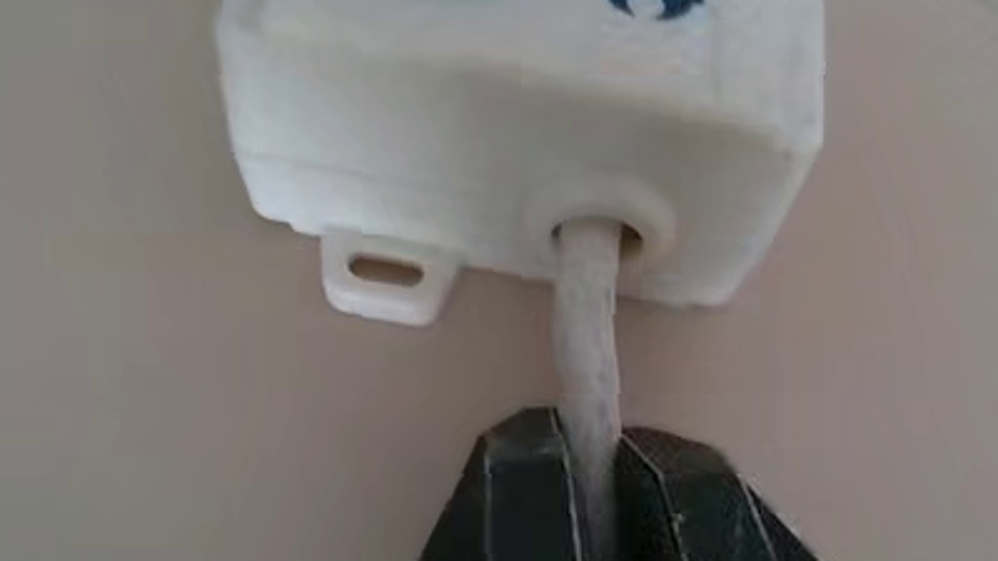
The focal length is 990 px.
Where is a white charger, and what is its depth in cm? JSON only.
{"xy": [525, 6], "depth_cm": 9.7}
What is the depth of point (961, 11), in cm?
16.7
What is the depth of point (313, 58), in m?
0.10
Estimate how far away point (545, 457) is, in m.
0.08
